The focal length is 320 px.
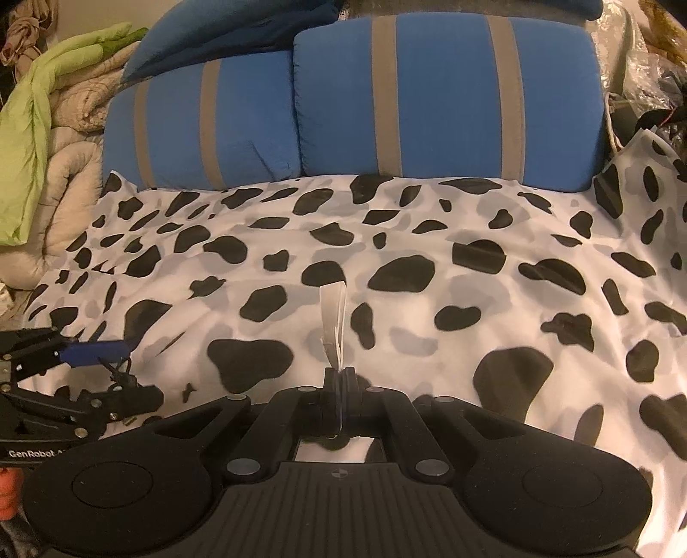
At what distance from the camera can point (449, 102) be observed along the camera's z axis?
438 millimetres

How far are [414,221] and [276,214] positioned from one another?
0.747 ft

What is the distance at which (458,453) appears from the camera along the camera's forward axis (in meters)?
0.066

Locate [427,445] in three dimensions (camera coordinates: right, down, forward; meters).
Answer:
(0.020, 0.033, 0.064)

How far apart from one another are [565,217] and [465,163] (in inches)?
7.60

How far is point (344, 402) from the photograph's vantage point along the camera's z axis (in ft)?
0.346

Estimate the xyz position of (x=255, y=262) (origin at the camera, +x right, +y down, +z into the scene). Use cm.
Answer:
(-11.9, -5.2, 45.2)

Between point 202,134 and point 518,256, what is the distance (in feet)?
2.127

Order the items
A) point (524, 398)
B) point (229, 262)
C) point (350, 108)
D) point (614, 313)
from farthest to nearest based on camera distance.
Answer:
point (350, 108) → point (229, 262) → point (614, 313) → point (524, 398)

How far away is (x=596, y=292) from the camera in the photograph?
0.279 meters

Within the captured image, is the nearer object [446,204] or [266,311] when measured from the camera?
[266,311]

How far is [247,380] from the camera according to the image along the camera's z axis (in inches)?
11.87

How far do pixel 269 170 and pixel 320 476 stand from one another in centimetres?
64.7

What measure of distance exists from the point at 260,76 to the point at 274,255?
1.338 ft

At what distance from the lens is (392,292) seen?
36.3 cm

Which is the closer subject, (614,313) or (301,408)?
(301,408)

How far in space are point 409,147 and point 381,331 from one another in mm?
356

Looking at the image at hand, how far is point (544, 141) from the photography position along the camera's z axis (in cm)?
40.9

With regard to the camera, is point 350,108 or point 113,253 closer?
point 350,108

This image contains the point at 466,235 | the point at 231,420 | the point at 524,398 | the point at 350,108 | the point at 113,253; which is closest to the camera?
the point at 231,420

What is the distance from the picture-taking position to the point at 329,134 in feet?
1.799

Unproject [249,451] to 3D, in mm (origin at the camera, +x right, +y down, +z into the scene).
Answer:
(-19, 33, 62)

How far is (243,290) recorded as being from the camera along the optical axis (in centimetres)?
40.5
